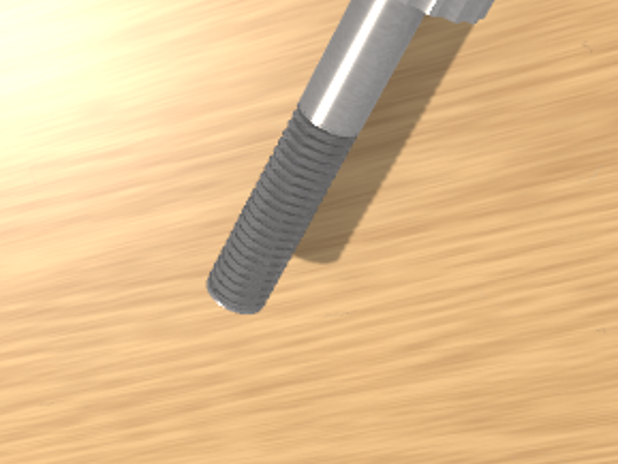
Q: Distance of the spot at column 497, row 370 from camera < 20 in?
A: yes
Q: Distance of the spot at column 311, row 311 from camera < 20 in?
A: yes
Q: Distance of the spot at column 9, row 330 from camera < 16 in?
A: yes
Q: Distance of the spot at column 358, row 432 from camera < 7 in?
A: no
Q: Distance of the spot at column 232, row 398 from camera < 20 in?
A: yes
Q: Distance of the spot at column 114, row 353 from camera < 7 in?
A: no
